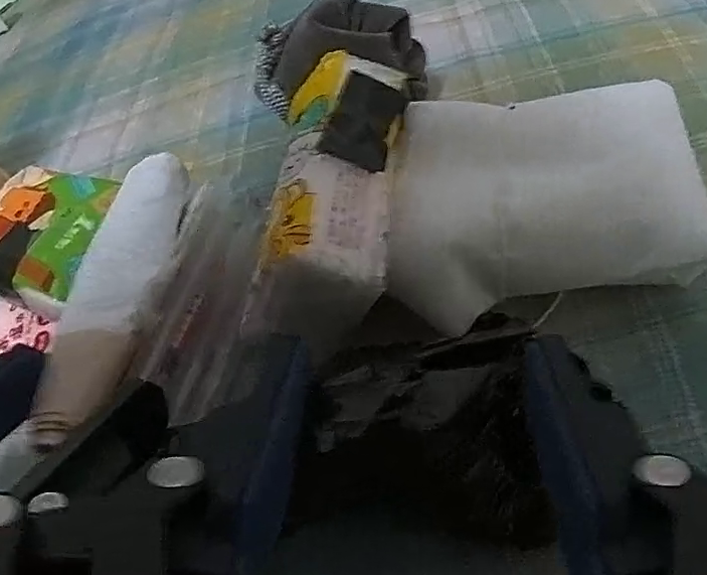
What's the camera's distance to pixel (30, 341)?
0.199 m
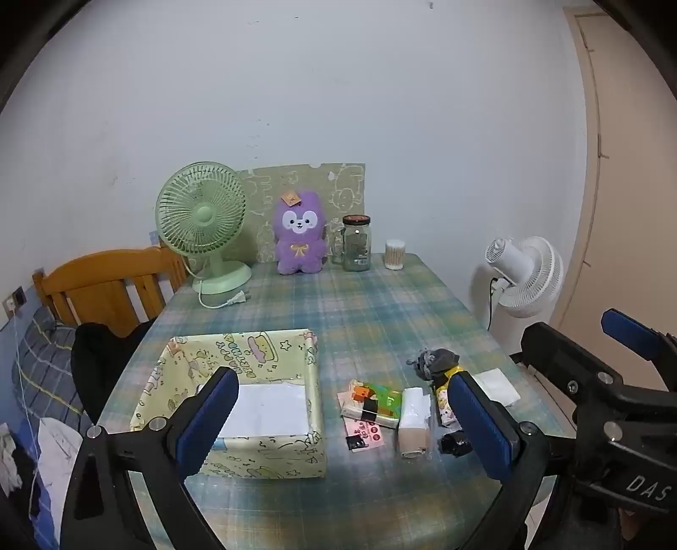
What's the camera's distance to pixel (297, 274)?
0.685 m
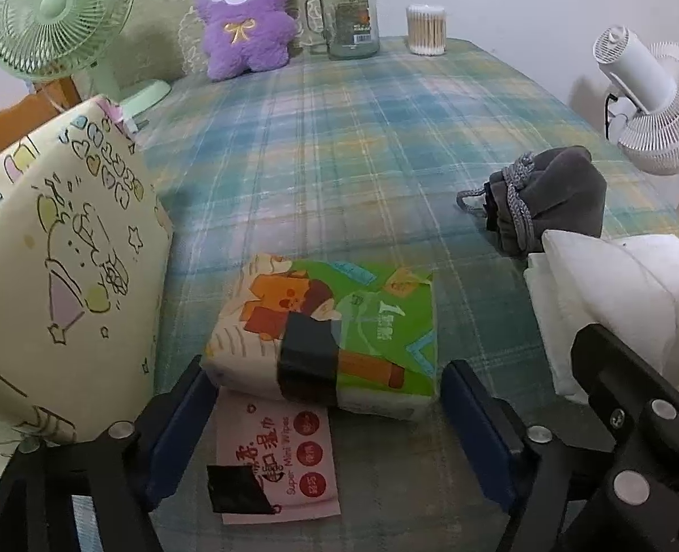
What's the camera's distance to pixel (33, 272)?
0.066 m
